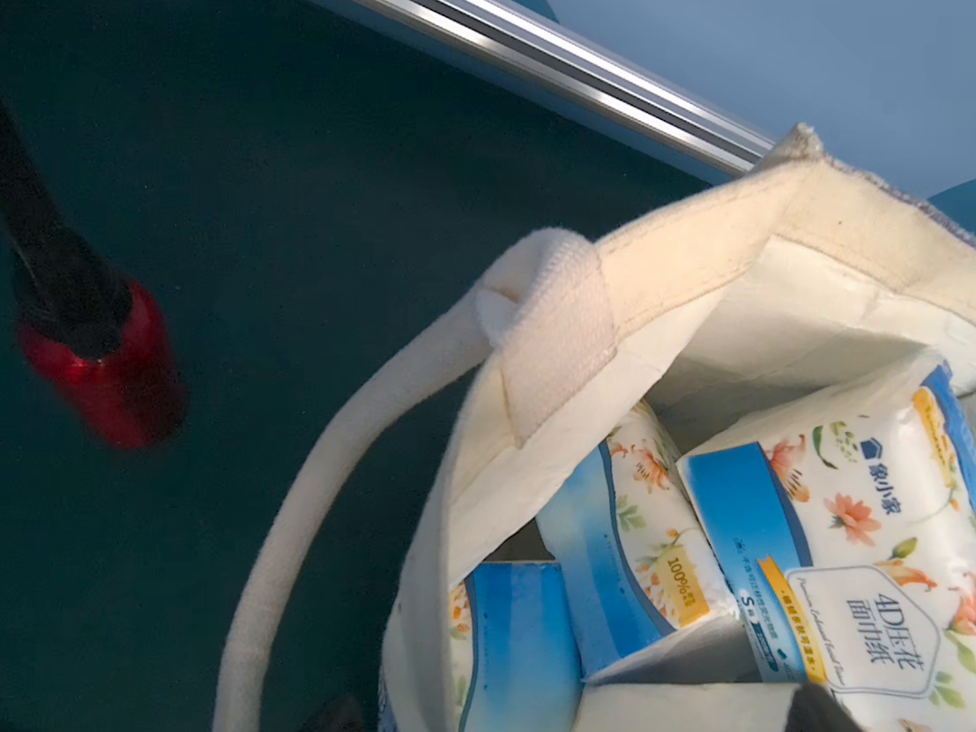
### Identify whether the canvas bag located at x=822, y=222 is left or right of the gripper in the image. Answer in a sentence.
From the hand's current position, the canvas bag located at x=822, y=222 is to the right.

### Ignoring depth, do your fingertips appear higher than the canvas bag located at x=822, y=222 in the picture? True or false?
False.

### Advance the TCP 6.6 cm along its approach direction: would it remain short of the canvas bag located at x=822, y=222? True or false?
True.

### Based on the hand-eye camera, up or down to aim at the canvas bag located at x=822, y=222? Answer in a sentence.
For pointing at the canvas bag located at x=822, y=222, the required shift in the wrist image is up.

